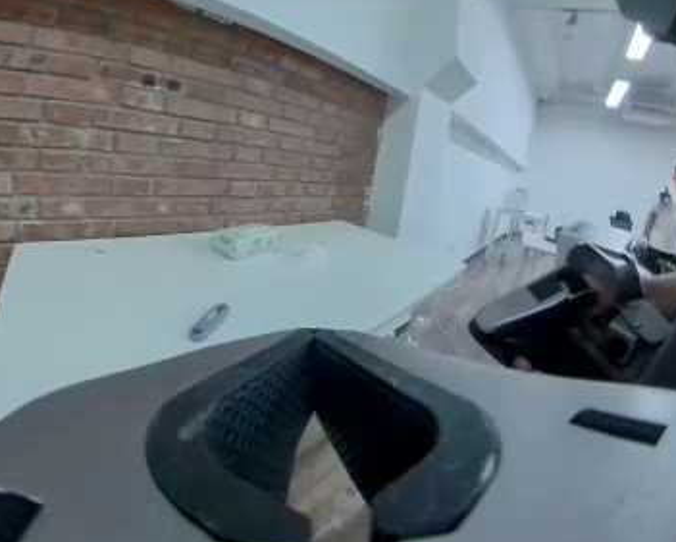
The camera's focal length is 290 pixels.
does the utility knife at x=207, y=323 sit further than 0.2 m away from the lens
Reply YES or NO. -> YES
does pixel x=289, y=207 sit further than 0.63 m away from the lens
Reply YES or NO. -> YES
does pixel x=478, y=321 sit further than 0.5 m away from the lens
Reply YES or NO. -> NO
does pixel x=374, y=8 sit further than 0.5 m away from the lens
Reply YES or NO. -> YES
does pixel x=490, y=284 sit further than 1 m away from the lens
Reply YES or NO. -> YES
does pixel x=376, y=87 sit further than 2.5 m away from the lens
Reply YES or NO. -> NO
